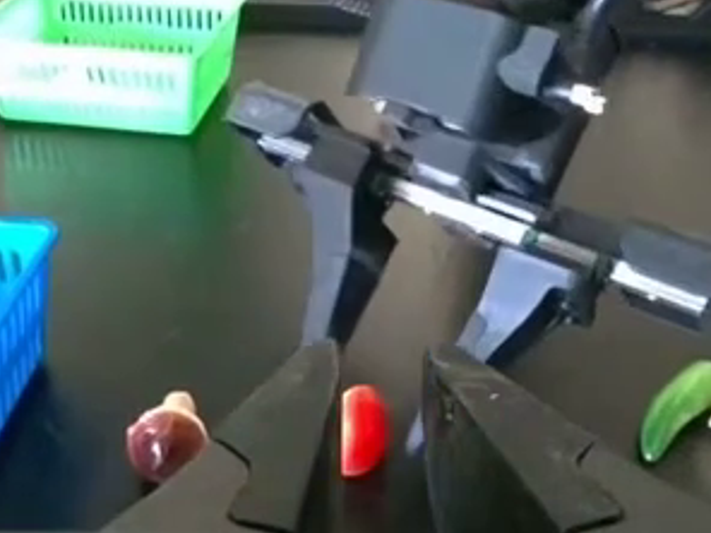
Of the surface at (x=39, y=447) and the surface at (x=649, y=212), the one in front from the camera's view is the surface at (x=39, y=447).
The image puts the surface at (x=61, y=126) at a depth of 46.9 cm.
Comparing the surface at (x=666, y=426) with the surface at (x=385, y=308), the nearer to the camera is the surface at (x=666, y=426).
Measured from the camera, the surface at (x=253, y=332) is 32.8 cm away.
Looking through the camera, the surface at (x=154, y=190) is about 41.2 cm away.
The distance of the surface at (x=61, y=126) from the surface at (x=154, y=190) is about 10.4 cm.
